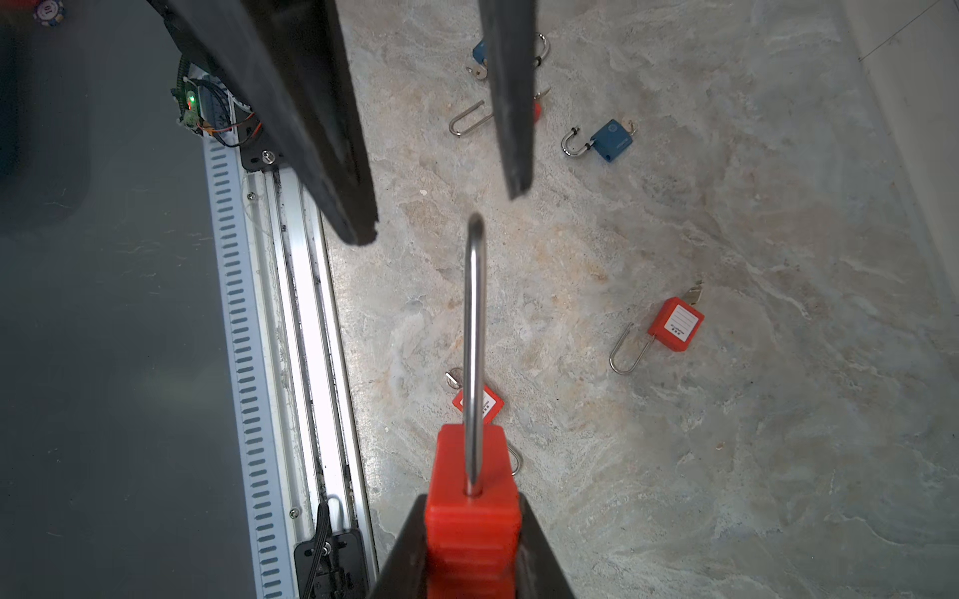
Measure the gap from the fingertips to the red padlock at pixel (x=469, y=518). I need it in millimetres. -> 27mm.
